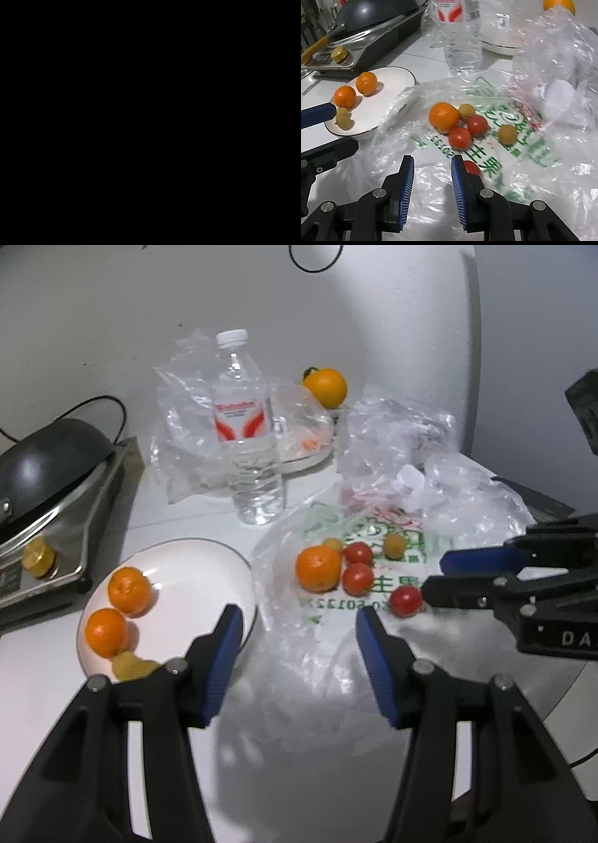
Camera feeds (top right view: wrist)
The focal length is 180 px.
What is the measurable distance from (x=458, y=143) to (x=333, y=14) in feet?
2.951

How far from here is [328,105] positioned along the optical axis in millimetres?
146

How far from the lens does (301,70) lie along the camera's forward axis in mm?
529

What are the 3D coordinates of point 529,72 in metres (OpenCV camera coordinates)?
(0.113, -0.065, 0.222)

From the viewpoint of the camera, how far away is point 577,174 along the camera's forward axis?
14.0 centimetres

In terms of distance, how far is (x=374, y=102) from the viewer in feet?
0.971

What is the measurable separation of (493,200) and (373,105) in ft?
0.898

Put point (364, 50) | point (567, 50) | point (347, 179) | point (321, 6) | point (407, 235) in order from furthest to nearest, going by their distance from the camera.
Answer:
point (321, 6) → point (364, 50) → point (347, 179) → point (567, 50) → point (407, 235)

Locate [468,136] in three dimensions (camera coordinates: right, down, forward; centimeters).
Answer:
(2.3, 1.9, 20.7)

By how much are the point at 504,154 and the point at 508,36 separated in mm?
245

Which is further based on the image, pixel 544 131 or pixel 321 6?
pixel 321 6

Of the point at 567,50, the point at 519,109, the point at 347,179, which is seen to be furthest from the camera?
the point at 519,109

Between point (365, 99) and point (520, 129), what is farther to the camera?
point (365, 99)

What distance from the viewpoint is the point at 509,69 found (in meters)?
0.326

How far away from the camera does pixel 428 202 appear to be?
17.6 cm

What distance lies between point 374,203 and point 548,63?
23.6 centimetres

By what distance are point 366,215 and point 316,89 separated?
1.657 feet

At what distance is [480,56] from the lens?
30.0 cm

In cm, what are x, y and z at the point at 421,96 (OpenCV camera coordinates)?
(-3.6, -3.2, 22.8)

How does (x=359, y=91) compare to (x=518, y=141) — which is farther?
(x=359, y=91)

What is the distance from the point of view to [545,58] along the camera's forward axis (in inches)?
7.77

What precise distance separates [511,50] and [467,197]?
325 millimetres

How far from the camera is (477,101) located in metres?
0.259
